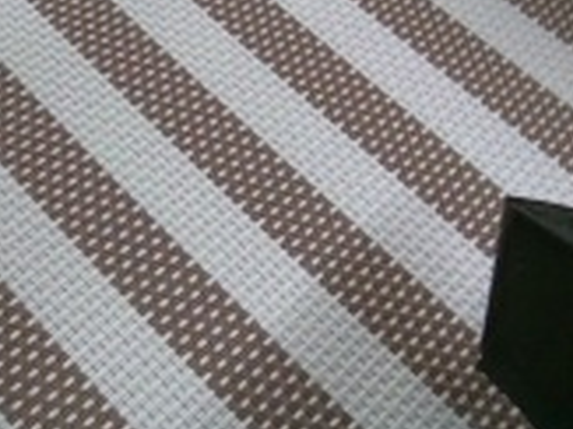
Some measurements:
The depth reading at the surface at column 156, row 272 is 10.8 centimeters.
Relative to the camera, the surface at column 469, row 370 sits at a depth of 11.4 centimeters.
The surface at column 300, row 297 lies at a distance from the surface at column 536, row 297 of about 3.3 centimeters.
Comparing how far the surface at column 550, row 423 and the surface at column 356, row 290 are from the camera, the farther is the surface at column 356, row 290.
